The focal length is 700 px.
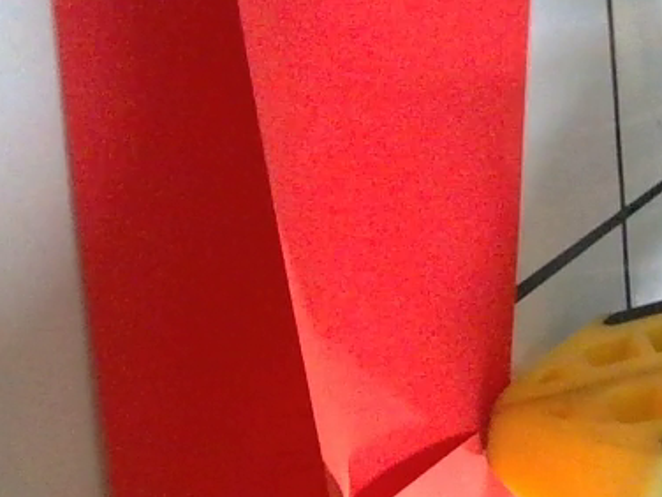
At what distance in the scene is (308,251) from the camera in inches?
4.15

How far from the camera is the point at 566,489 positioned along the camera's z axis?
131mm

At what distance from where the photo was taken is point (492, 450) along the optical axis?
14.5 cm

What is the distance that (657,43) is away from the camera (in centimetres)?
22.3

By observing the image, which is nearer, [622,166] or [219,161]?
[219,161]

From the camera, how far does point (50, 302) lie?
76 mm

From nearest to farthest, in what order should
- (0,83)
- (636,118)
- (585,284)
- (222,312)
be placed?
(0,83) < (222,312) < (585,284) < (636,118)

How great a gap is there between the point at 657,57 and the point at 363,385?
16.9 cm

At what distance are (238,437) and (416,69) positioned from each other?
0.228 ft

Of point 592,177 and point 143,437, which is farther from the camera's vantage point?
point 592,177

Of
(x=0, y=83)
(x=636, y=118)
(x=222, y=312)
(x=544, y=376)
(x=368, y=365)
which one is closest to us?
(x=0, y=83)

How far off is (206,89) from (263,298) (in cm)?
2.9

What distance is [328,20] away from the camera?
10.7 cm

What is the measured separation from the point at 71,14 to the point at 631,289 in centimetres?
18.8

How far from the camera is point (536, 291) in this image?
6.48 inches

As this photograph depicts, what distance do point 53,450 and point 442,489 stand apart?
0.083 metres

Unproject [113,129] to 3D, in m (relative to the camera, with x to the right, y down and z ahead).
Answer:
(-0.025, -0.013, 0.080)

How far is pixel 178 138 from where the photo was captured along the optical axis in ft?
0.283

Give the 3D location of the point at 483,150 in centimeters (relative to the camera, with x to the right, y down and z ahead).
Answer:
(3.1, -1.9, 14.1)

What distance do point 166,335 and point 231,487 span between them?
0.94 inches

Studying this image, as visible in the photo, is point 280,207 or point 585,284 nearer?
point 280,207

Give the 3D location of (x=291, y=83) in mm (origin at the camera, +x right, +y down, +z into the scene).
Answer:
(-6, -24, 102)

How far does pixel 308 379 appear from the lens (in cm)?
10.6
